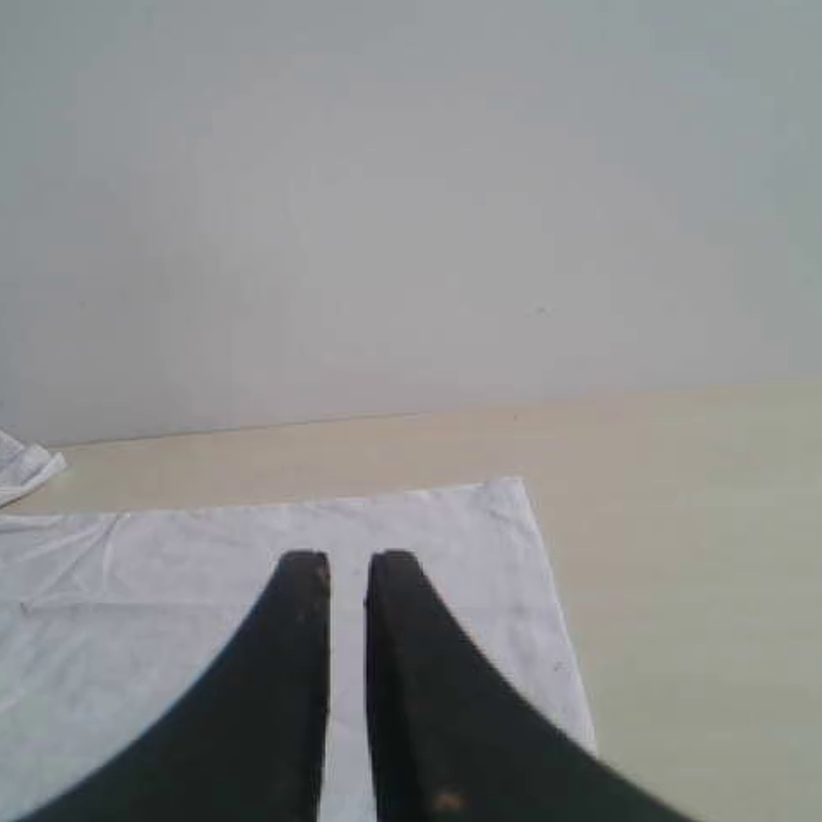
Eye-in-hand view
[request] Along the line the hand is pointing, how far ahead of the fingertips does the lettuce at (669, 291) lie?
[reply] not found
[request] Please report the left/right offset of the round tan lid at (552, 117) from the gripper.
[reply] not in this picture
[request] Find any hem. Give the pixel, then the depth in centimetres.
[reply] (542, 591), 46.4 cm
